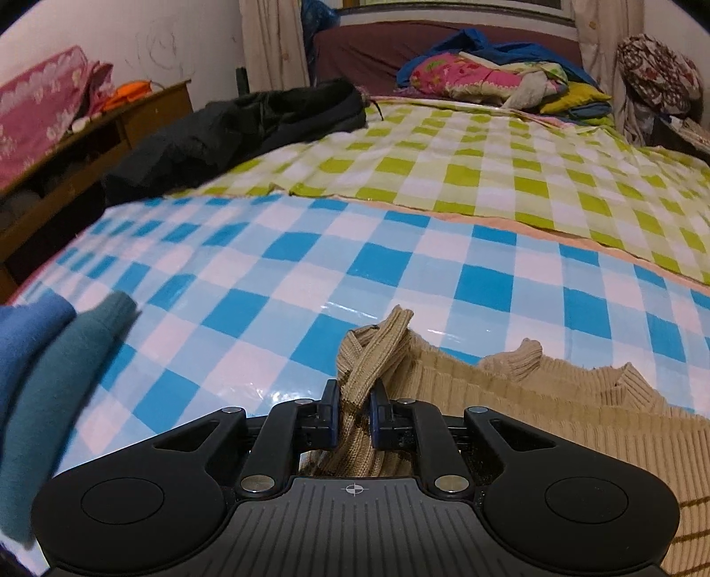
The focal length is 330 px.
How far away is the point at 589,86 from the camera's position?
1002 mm

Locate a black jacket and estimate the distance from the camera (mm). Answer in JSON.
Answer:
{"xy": [239, 128], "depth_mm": 592}

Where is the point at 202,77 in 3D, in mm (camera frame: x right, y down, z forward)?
(-952, -1416, 1516)

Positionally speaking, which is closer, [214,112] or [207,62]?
[214,112]

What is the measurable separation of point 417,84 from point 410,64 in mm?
179

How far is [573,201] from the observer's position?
0.402m

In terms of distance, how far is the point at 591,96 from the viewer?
0.978 m

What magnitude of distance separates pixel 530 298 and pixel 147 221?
0.625 m

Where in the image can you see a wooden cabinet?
(89, 128)

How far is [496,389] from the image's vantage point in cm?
19.0

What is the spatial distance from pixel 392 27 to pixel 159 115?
1.348 m

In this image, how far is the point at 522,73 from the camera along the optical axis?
1064mm

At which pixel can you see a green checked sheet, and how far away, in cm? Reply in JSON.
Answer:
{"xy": [510, 177], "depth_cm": 45.6}

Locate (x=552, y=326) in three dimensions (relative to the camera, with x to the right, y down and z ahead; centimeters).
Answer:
(17.9, 1.8, 26.4)

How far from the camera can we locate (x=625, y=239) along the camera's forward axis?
33.9cm

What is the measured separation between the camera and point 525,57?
109.9 centimetres

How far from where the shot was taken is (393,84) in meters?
1.543

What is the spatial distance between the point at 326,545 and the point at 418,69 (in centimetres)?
181.5

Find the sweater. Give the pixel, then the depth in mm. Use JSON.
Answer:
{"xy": [532, 412], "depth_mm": 180}

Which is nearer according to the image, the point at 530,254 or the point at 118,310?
the point at 118,310
